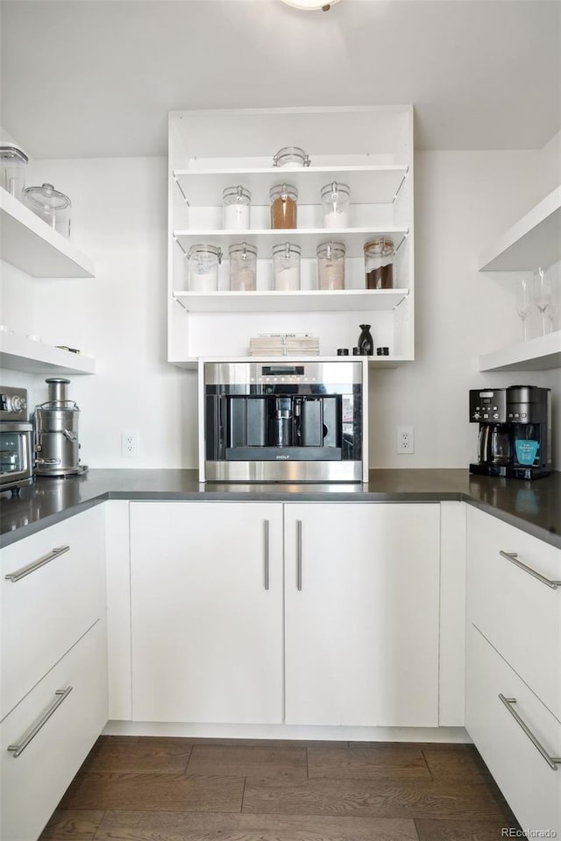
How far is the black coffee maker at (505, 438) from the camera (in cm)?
177.3
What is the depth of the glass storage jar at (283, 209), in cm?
185.1
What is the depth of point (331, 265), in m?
1.88
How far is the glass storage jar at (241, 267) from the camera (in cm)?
189.8
